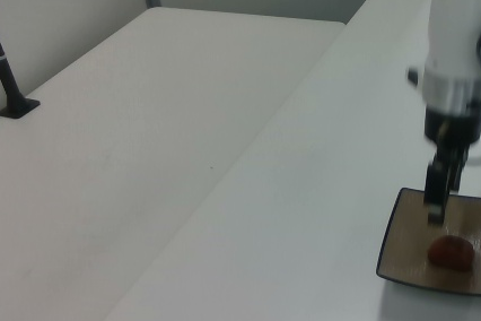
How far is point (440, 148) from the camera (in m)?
0.892
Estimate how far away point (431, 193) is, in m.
0.914
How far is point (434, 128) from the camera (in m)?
0.886
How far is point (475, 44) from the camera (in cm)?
80.7
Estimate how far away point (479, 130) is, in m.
0.892
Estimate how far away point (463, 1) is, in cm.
78.3
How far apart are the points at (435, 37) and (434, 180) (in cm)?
18.0
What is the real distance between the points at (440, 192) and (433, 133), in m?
0.077
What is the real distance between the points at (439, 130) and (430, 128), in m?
0.015
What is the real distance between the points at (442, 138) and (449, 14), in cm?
16.5
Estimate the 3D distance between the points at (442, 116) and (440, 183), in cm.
8.5
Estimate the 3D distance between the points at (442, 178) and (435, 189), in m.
0.019
